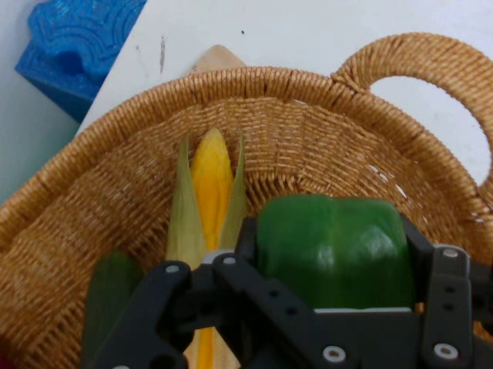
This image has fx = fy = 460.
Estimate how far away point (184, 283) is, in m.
0.13
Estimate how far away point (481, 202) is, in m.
0.23
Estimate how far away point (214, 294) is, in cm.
13.8
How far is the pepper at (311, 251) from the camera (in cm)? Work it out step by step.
Actual span ≈ 5.2 cm
Edge pixels: (257, 251), (409, 251)
Span in pixels = 409 - 257 = 152 px
Distance = focal length * actual span / span in pixels = 460 * 5.2 / 152 = 15.7 cm
